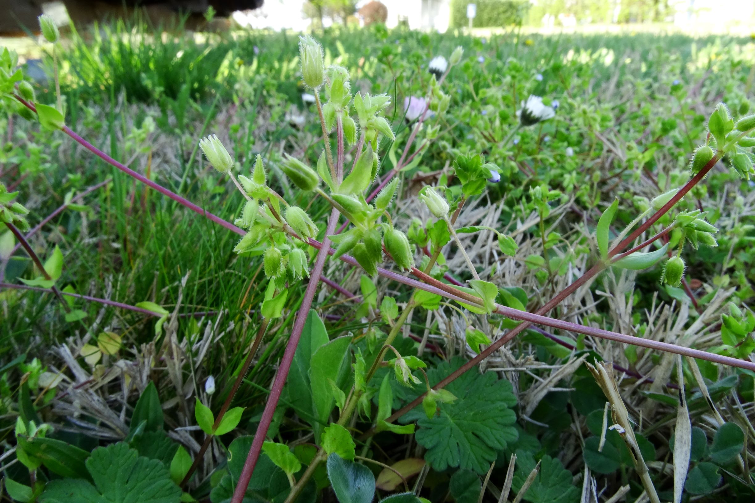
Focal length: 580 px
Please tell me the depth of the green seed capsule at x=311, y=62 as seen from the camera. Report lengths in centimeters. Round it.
9
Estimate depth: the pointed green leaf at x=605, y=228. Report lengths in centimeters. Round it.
9
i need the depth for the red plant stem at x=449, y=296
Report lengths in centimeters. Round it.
9
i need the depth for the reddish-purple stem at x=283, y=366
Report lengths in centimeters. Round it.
9
